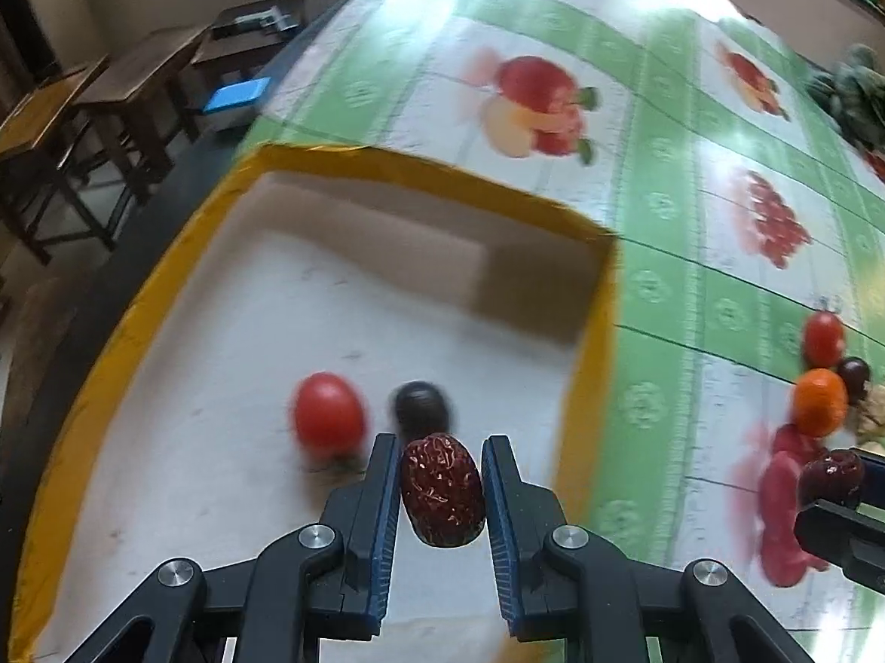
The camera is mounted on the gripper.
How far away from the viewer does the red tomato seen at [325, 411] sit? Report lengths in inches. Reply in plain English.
The camera sees the red tomato seen at [325, 411] at a depth of 6.6 in.

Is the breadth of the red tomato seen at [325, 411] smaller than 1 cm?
Nope

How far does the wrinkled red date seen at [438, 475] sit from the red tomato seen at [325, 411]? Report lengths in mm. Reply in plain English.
Straight-line distance, the red tomato seen at [325, 411] to the wrinkled red date seen at [438, 475]: 73 mm.

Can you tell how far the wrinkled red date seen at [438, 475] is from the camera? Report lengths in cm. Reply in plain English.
From the lens, the wrinkled red date seen at [438, 475] is about 10.9 cm away.

